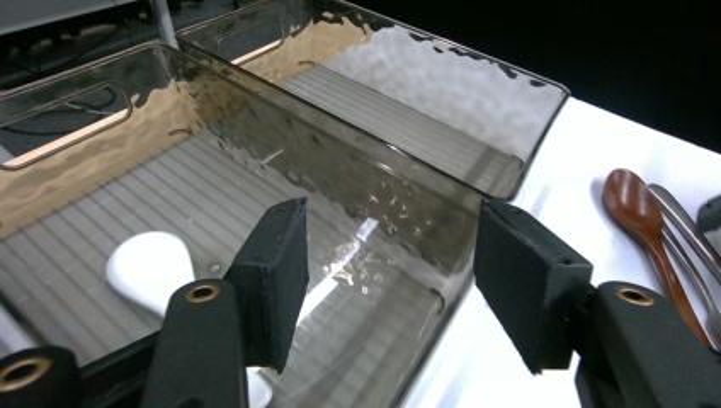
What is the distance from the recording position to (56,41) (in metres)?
1.528

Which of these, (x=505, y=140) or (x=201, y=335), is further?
(x=505, y=140)

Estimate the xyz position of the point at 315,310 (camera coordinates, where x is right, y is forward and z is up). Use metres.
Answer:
(-0.027, 0.217, -0.062)

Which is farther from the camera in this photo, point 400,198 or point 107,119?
point 107,119

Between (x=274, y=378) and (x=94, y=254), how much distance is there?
137 millimetres

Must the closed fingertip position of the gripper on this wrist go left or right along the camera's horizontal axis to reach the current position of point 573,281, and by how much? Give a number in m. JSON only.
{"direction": "right", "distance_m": 0.031}

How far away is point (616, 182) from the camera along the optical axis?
298mm

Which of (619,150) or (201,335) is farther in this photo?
(619,150)

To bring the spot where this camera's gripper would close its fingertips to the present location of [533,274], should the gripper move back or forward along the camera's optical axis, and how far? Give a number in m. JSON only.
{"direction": "back", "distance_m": 0.039}

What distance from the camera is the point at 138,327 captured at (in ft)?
0.654

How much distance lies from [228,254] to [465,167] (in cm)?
20.4

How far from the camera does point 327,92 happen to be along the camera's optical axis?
14.54 inches

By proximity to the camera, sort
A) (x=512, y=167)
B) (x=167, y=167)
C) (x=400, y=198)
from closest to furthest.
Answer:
1. (x=400, y=198)
2. (x=167, y=167)
3. (x=512, y=167)

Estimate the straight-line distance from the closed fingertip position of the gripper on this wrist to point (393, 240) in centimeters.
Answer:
13.2

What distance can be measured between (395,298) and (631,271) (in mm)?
178

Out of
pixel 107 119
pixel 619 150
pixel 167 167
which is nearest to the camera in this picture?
pixel 107 119

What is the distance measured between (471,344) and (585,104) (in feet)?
1.066

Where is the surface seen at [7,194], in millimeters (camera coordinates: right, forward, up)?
(-216, 224, 6)

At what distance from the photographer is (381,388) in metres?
0.193

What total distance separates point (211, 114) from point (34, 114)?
10.3 cm

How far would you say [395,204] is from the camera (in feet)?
0.710

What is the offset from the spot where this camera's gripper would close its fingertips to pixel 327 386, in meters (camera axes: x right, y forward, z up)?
(-0.027, 0.078, -0.087)

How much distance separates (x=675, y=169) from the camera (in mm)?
345

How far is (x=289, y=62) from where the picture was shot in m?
0.379

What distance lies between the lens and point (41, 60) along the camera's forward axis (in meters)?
1.440

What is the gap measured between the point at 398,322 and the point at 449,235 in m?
0.060

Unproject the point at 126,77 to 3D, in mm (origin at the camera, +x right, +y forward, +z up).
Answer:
(-161, 251, 87)
